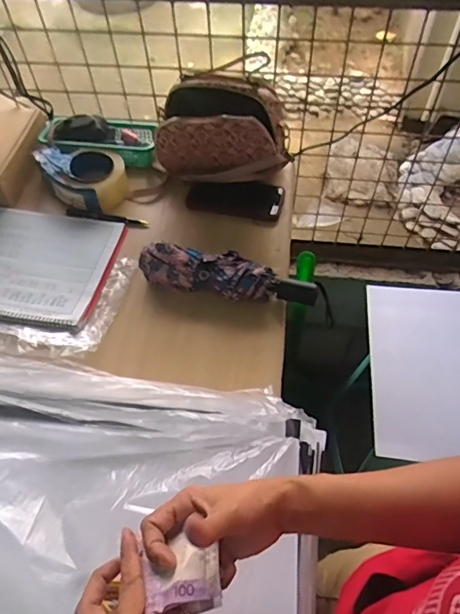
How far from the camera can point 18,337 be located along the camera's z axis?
0.681 metres

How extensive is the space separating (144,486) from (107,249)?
42.2 cm

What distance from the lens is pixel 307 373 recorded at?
162.5 centimetres

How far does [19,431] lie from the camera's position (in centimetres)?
56.5

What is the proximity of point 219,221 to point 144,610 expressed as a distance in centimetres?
62.9

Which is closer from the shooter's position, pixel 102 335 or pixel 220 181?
pixel 102 335

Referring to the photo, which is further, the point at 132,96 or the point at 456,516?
the point at 132,96

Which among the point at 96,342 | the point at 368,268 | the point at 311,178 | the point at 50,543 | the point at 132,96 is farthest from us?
the point at 368,268

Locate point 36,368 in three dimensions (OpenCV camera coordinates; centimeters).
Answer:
(-25.6, 8.1, 62.7)

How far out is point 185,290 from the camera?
735 millimetres

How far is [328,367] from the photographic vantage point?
1593mm

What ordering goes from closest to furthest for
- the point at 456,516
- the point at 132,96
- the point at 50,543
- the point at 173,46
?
the point at 456,516
the point at 50,543
the point at 173,46
the point at 132,96

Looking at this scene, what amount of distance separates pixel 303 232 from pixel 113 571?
3.136 ft

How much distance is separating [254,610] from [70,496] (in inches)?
9.24

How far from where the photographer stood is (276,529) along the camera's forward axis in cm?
40.6

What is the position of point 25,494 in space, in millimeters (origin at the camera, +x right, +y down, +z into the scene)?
(-230, 211, 532)

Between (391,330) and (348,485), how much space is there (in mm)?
699

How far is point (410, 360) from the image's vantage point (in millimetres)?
1019

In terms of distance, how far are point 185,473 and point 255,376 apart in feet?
0.617

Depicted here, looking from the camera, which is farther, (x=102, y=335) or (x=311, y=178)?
(x=311, y=178)

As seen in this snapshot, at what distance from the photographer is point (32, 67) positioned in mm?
884

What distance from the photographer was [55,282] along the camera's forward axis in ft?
2.508

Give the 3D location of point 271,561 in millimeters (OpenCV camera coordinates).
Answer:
(42, 261, 485)
